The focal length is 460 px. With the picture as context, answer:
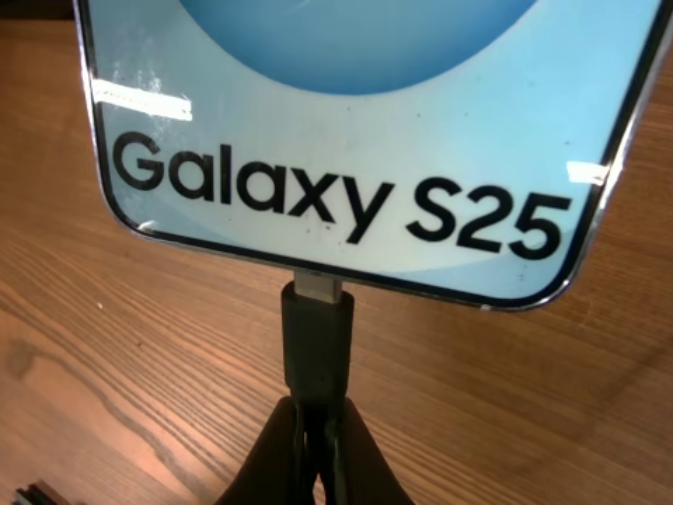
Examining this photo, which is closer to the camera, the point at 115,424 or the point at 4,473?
the point at 115,424

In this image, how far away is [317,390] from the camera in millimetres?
86

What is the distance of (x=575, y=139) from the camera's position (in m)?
0.048

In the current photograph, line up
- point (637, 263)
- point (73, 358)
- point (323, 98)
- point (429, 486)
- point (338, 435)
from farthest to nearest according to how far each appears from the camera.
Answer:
point (73, 358)
point (429, 486)
point (637, 263)
point (338, 435)
point (323, 98)

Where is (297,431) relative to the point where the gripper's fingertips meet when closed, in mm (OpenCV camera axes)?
(-2, -4, -18)

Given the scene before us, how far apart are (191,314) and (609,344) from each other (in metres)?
0.335

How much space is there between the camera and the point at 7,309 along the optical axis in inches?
19.93

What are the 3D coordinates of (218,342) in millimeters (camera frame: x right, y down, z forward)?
(-107, 81, 406)

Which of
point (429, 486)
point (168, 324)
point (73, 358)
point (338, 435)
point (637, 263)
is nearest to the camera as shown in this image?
point (338, 435)

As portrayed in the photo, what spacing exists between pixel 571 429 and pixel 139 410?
0.365 m

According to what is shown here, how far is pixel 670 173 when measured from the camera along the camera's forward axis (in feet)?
1.011

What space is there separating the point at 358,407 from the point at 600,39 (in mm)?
342

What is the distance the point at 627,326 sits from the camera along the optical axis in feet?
0.999

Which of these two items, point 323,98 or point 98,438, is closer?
point 323,98

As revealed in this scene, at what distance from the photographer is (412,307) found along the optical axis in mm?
352

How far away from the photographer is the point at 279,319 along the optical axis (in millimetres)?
388

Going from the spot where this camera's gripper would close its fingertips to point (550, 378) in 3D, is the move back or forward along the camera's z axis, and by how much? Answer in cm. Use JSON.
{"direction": "forward", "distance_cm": 22.0}

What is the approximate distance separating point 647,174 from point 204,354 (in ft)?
1.222

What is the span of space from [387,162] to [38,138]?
24.13 inches

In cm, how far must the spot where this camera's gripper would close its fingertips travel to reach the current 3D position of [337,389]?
1.3

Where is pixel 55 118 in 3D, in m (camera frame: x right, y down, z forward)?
(-0.334, -0.159, 0.522)

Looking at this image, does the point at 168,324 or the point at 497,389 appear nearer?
the point at 497,389

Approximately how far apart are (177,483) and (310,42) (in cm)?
44.2

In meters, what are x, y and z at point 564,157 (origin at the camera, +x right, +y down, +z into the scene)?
(0.024, -0.010, 0.049)

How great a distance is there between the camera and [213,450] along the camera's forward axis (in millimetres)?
392

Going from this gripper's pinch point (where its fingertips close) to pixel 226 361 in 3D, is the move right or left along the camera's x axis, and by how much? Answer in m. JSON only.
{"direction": "left", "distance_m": 0.094}

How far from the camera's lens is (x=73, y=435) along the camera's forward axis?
448mm
